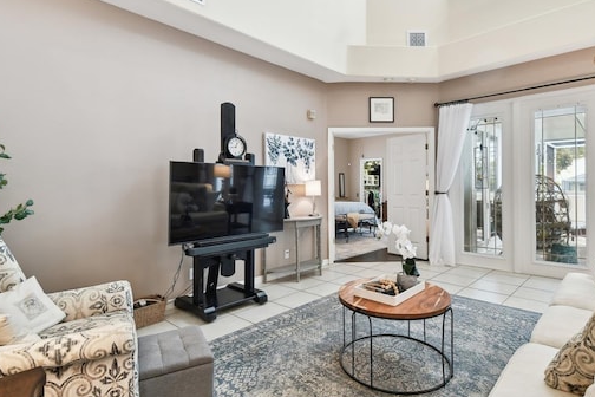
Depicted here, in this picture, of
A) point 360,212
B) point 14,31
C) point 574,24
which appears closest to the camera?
point 14,31

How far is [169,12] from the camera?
3269 millimetres

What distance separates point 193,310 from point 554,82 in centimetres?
503

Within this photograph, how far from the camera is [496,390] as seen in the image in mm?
1259

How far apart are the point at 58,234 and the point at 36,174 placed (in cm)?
52

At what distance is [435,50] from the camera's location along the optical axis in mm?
4673

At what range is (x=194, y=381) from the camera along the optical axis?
71.3 inches

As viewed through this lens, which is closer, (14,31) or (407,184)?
(14,31)

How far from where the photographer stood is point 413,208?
556 centimetres

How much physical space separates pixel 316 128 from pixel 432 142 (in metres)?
1.83

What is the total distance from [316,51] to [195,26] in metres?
1.57

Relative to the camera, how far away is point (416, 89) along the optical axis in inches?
201

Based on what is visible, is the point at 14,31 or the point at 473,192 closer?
the point at 14,31

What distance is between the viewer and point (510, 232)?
4.49 meters

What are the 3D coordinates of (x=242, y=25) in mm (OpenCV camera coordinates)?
(-571, -1847, 3605)

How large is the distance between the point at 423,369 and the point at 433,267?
9.59 feet

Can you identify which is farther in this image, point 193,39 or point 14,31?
point 193,39

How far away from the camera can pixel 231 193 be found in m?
3.57

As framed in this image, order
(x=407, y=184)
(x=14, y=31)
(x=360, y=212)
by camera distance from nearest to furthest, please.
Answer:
(x=14, y=31) → (x=407, y=184) → (x=360, y=212)

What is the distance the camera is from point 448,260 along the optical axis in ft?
16.3

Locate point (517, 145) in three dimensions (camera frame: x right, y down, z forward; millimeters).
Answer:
(3033, -723, 4349)

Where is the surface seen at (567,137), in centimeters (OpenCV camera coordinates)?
(345, -78, 398)

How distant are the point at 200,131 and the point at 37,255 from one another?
6.00 feet
